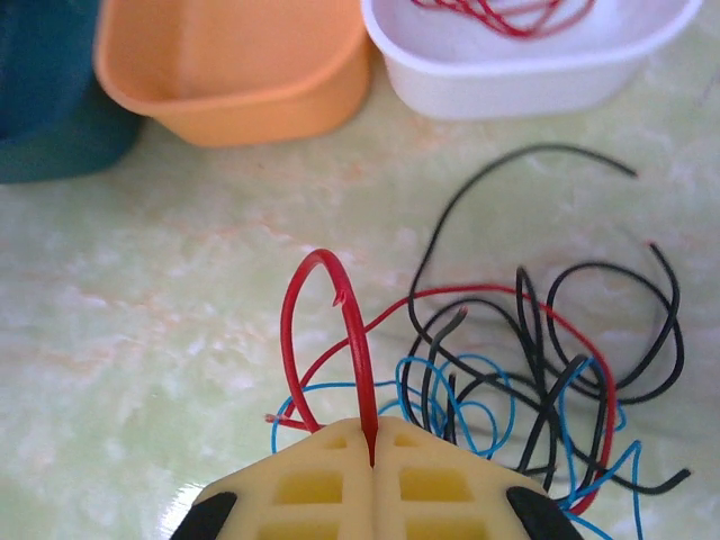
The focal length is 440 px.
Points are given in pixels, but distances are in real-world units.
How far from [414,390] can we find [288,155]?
0.170 metres

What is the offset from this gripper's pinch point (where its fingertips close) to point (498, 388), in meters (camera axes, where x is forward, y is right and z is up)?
(0.140, 0.071, -0.026)

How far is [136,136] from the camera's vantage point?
0.310 m

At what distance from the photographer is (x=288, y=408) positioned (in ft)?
0.821

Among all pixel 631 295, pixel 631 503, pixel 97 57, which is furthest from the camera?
pixel 97 57

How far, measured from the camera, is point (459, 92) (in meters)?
0.231

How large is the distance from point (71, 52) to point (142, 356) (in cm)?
25.7

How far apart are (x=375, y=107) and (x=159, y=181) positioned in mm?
159

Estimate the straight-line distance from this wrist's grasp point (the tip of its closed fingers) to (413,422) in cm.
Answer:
15.0

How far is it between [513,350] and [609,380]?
0.160 feet

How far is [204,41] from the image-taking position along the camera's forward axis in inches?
12.74

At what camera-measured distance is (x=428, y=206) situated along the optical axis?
26.6 cm

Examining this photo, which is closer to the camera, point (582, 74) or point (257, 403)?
point (582, 74)

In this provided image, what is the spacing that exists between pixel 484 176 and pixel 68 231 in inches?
11.38

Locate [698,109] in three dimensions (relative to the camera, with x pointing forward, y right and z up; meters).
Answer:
(0.250, 0.193, 0.093)

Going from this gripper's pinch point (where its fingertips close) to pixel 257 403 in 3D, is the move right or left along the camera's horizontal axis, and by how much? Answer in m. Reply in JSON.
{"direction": "left", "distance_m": 0.064}

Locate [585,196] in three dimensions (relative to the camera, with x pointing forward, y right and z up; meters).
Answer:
(0.250, 0.128, 0.043)

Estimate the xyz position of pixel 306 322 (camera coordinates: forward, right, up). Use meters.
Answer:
(0.262, -0.034, -0.031)

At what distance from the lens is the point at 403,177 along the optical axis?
0.273 metres

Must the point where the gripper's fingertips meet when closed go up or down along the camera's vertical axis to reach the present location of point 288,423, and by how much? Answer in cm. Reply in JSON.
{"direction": "down", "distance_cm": 5.0}

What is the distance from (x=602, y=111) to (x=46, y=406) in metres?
0.394

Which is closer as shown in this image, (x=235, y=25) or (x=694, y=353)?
(x=694, y=353)

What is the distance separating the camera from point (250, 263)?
27.8 centimetres

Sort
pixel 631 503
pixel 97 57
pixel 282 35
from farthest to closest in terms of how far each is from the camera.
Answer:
pixel 282 35 → pixel 97 57 → pixel 631 503

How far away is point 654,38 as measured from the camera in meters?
0.195

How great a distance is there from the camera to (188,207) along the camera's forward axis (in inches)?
11.66
